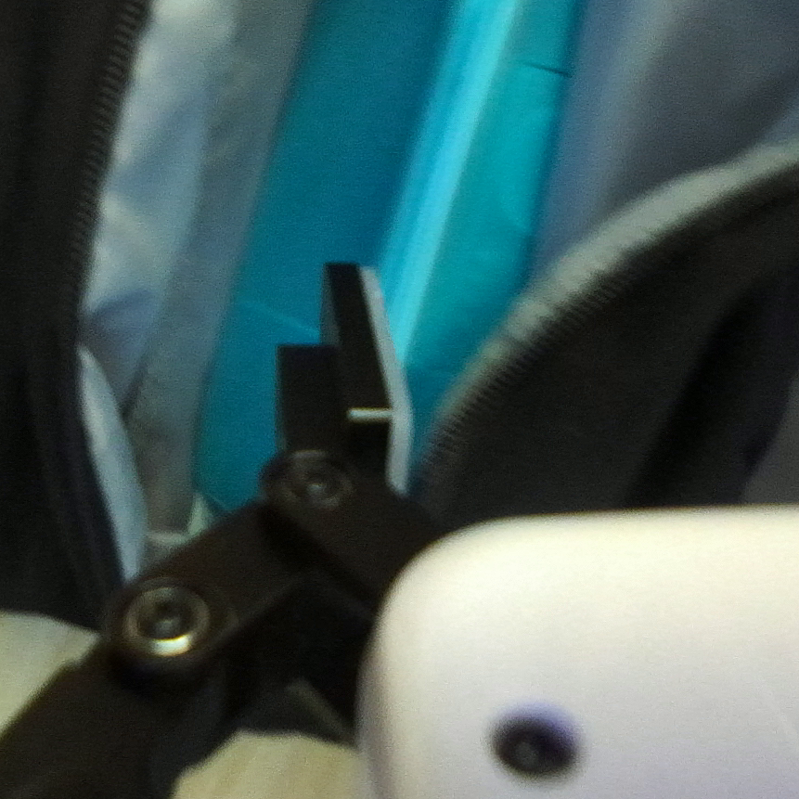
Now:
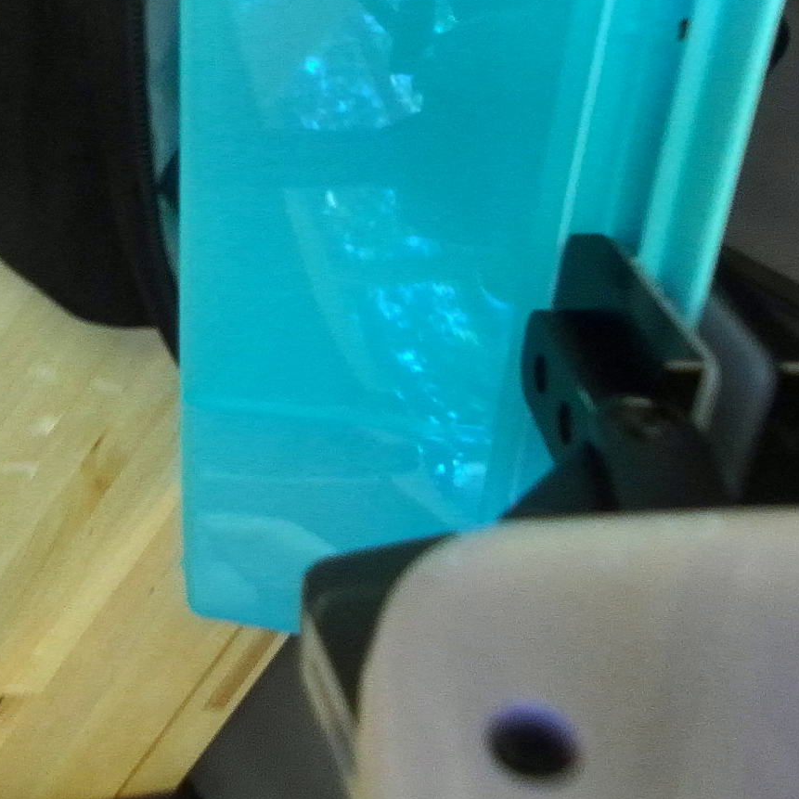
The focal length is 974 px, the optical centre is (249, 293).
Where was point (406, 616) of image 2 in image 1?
on the gripper
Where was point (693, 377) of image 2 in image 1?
on the gripper
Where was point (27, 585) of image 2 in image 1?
out of view
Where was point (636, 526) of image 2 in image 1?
on the gripper
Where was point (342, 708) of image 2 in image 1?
on the gripper
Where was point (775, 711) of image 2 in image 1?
on the gripper
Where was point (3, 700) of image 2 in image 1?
out of view
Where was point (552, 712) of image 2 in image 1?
on the gripper
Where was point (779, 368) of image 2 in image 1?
on the gripper
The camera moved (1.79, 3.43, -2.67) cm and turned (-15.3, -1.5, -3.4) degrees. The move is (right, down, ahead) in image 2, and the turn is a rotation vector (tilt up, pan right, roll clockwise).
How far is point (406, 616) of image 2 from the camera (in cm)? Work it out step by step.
Match in image 1: it moves with the camera, so can't triangulate
Depth ≈ 8.5 cm
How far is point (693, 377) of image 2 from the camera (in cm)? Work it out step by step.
Match in image 1: it moves with the camera, so can't triangulate
Depth ≈ 12.7 cm
